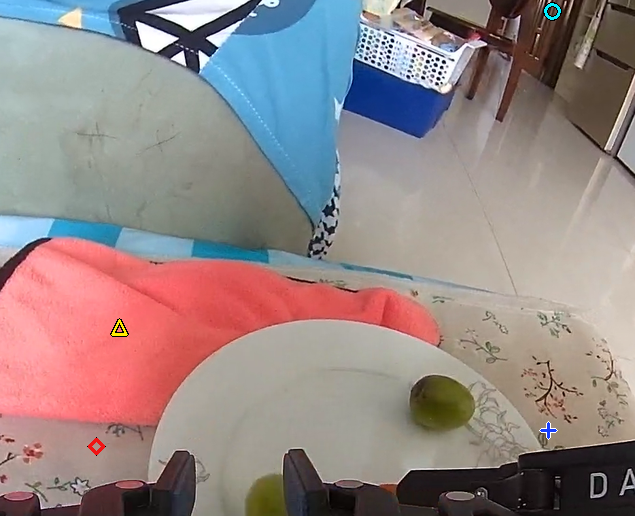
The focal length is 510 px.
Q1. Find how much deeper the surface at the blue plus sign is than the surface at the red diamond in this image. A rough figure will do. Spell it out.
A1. Eight centimetres

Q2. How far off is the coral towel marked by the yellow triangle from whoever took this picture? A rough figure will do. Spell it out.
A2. Twenty-four centimetres

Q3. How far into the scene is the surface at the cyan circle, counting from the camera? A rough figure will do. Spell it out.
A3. Four hundred fourteen centimetres

